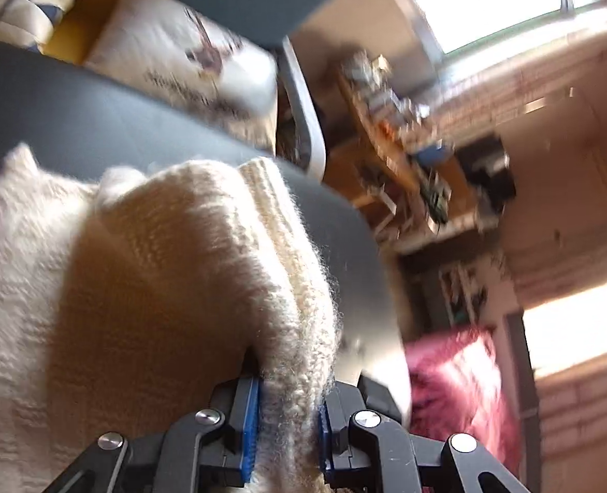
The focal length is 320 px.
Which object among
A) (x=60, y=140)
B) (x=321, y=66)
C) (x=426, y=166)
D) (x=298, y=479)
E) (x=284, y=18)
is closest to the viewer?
(x=298, y=479)

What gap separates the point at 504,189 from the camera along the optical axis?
2002 mm

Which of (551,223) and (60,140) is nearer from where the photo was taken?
(60,140)

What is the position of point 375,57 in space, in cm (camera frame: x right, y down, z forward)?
(31.3, -80.1, 115.8)

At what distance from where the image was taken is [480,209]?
1907mm

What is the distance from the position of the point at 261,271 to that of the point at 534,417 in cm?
278.5

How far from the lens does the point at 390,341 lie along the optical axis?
61.3cm

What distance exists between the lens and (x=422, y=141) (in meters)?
1.359

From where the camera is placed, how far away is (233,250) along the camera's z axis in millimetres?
103

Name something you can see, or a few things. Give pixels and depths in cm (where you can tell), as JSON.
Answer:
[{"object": "cream knitted sweater", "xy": [119, 281]}, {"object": "black leather seat", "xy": [42, 110], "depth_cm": 20.6}, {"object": "cluttered wooden shelf", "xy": [409, 156]}, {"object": "pink cloth", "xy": [456, 389], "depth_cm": 92.1}]

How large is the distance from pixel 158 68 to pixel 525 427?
297.5 cm

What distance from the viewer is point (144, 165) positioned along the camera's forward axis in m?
0.293

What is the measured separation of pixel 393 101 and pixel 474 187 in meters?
1.201

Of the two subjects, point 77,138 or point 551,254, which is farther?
point 551,254

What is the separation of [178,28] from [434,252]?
232.7 cm

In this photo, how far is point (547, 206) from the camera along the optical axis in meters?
1.943

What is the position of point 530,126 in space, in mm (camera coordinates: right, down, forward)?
(1501, -816, 1606)

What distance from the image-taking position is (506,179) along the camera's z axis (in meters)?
1.987
